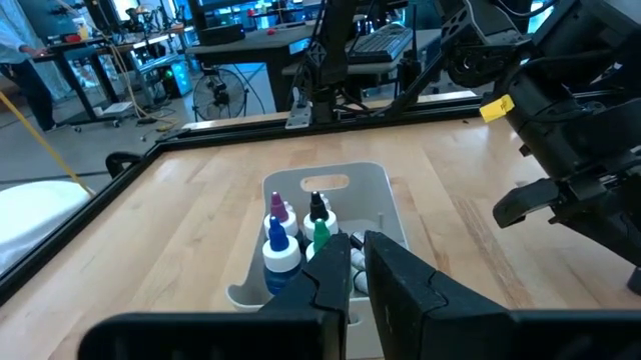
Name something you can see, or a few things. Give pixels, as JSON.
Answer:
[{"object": "clear rectangular plastic tray", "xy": [336, 216]}]

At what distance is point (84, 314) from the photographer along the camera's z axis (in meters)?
0.338

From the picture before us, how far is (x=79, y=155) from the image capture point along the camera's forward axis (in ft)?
10.036

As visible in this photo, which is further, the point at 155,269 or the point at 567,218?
the point at 155,269

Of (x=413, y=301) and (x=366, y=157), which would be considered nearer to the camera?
(x=413, y=301)

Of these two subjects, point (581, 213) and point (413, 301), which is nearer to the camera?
point (413, 301)

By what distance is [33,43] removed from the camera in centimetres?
335.3

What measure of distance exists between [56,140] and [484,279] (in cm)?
449.4

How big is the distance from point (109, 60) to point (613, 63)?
4.750m

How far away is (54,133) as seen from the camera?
3.754 meters

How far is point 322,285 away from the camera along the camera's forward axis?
0.068 meters

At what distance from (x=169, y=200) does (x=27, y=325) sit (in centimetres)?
23.0

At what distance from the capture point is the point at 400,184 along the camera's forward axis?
475mm

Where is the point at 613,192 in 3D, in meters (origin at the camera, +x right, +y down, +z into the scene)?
(0.225, 0.007, 0.248)

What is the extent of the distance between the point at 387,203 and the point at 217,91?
3139 mm

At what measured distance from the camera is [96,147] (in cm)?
318.7

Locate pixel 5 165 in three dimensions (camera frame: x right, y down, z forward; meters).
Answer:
(-3.030, -0.172, 3.067)

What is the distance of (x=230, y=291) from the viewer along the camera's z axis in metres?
0.239
